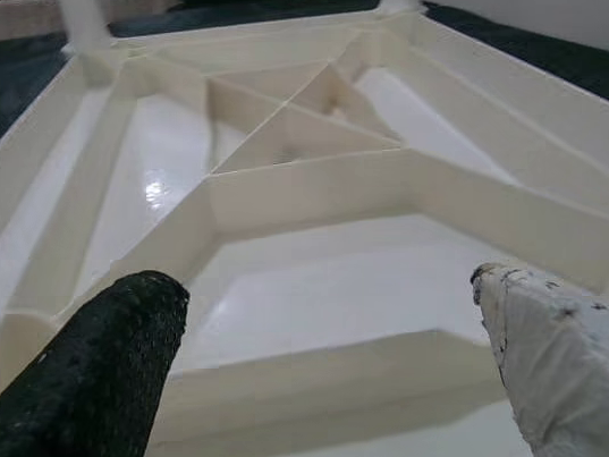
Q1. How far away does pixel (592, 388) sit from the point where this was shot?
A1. Estimated at 0.068 meters.

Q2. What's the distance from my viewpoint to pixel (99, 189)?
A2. It's roughly 0.273 meters from the lens.

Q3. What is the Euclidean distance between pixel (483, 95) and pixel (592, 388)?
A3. That's roughly 0.276 meters.

